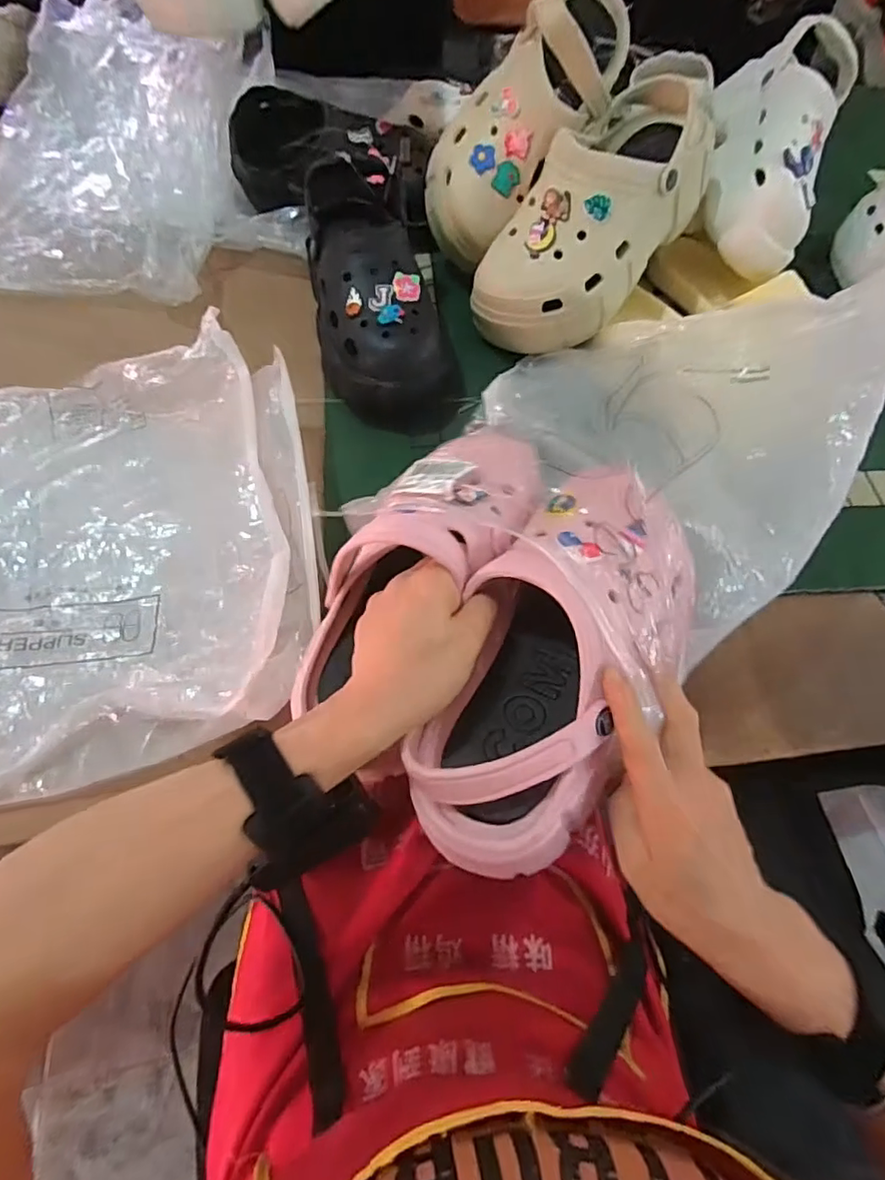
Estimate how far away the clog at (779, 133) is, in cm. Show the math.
Edge pixels: (823, 14), (737, 275)
Physical span ≈ 27.8 cm
Span in the image = sqrt((823 - 737)^2 + (275 - 14)^2) = 275 px
Focal length ≈ 570 px
Depth = focal length * physical span / span in the image = 570 * 27.8 / 275 = 57.6 cm
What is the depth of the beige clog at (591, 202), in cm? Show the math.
Edge pixels: (696, 55), (518, 353)
Physical span ≈ 32.2 cm
Span in the image = sqrt((696 - 518)^2 + (353 - 55)^2) = 347 px
Depth = focal length * physical span / span in the image = 570 * 32.2 / 347 = 52.9 cm
